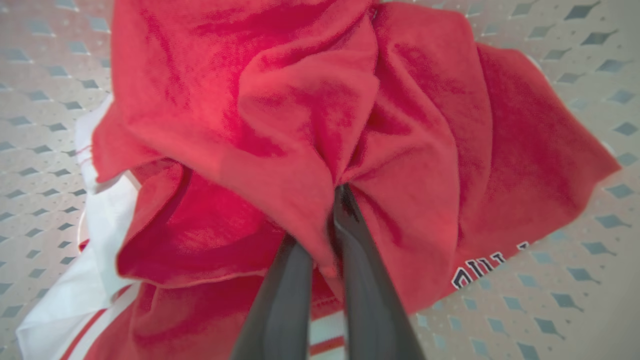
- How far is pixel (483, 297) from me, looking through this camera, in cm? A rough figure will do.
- Around 12 centimetres.
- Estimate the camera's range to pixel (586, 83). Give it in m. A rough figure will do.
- Around 0.10 metres.
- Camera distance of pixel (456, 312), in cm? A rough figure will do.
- Around 13 centimetres.
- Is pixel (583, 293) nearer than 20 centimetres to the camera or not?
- Yes.
